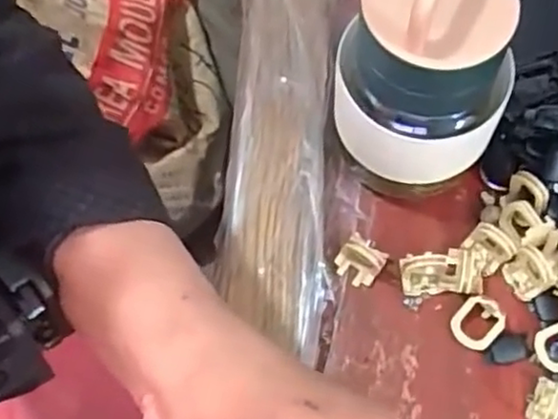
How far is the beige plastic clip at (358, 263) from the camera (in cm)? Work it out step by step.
Opposite edges: (341, 248), (378, 277)
Physical span: about 2.3 cm
Span in pixels = sqrt((378 - 341)^2 + (277 - 248)^2) = 47 px
Focal length: about 670 px
Depth = focal length * physical span / span in pixels = 670 * 2.3 / 47 = 32.8 cm
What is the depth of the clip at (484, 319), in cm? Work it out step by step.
Opposite edges: (496, 301), (460, 344)
Physical span: about 2.7 cm
Span in pixels = sqrt((496 - 460)^2 + (344 - 301)^2) = 56 px
Depth = focal length * physical span / span in pixels = 670 * 2.7 / 56 = 32.3 cm
